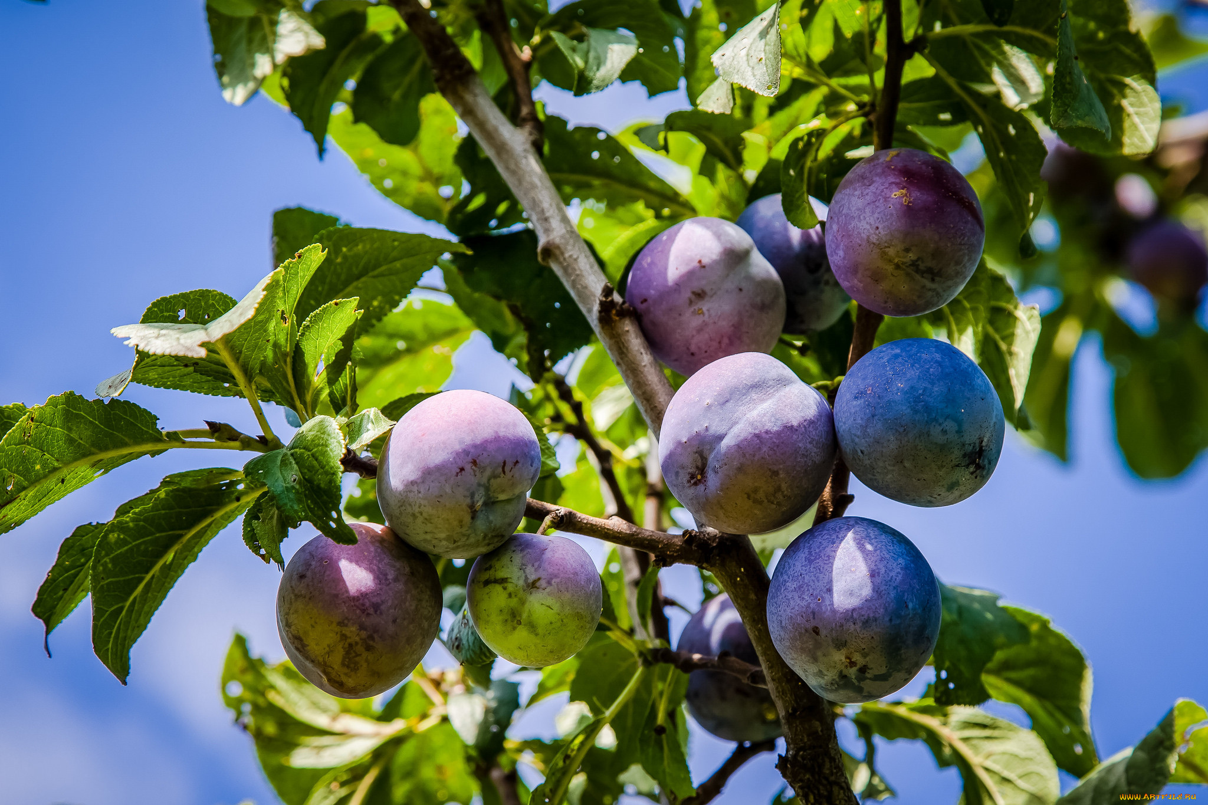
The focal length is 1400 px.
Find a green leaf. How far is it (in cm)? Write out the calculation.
Position in the image: (156, 554)
Edge pixels: (93, 648), (216, 470)
Size in the image = √((216 − 93)² + (648 − 470)²) = 216 px
Real size ≈ 5.3 cm
Depth = focal length × real size ÷ size in the image = 1400 × 5.3 ÷ 216 = 34.4 cm
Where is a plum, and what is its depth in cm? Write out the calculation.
Position in the image: (745, 444)
Edge pixels: (736, 531), (758, 352)
Size in the image = √((758 − 736)² + (531 − 352)²) = 180 px
Real size ≈ 4.2 cm
Depth = focal length × real size ÷ size in the image = 1400 × 4.2 ÷ 180 = 32.7 cm
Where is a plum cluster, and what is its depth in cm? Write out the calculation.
Position in the image: (707, 462)
Edge pixels: (302, 667), (978, 257)
Size in the image = √((978 − 302)² + (667 − 257)²) = 791 px
Real size ≈ 18.7 cm
Depth = focal length × real size ÷ size in the image = 1400 × 18.7 ÷ 791 = 33.1 cm
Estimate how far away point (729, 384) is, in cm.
33.1
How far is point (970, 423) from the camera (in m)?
0.32
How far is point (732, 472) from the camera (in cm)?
32.3
